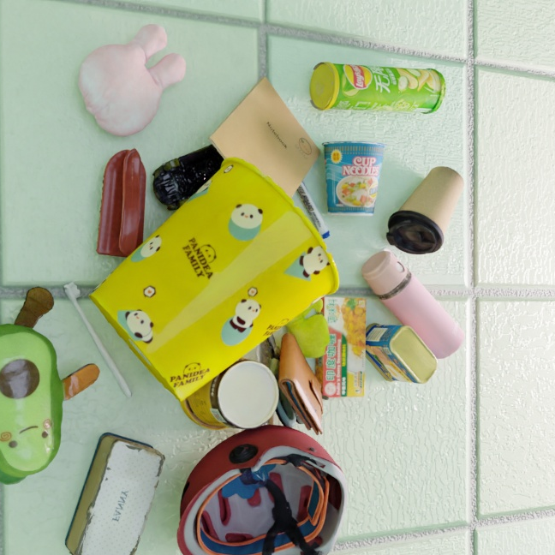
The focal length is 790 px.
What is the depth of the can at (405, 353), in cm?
123.5
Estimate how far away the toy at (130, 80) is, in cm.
107.3
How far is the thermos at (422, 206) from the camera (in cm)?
126.1
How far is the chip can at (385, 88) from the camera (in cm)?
122.7
